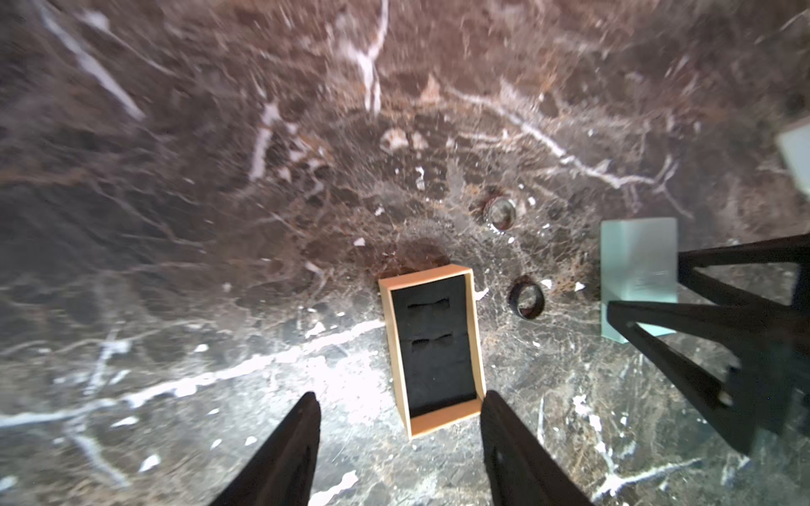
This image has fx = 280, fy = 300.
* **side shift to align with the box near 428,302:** Right by 0.017 meters.
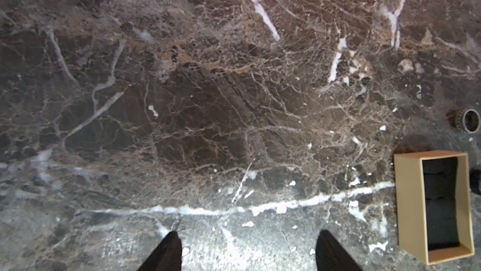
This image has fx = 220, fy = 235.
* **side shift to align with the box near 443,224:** Right by 0.164 meters.
